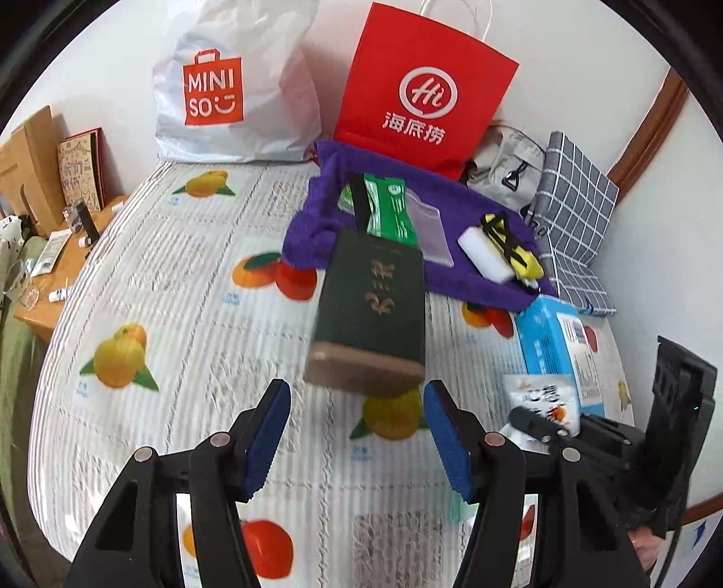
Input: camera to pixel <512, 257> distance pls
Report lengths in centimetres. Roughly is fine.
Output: 30
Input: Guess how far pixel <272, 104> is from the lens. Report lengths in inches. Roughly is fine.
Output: 10
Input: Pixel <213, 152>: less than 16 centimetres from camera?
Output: no
